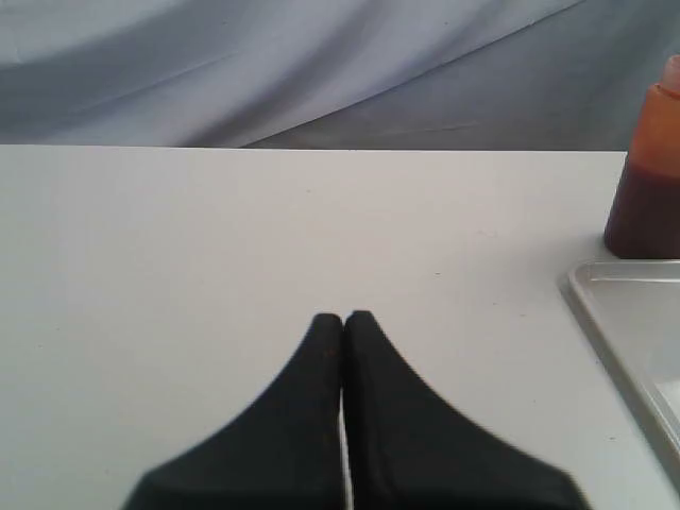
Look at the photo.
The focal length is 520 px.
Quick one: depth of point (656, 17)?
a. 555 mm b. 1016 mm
b
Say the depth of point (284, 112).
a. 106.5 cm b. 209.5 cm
a
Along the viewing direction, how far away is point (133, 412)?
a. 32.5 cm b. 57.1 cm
a
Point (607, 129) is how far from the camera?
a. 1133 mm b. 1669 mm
a
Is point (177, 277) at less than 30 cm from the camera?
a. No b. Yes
a
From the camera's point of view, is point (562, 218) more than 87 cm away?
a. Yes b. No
b
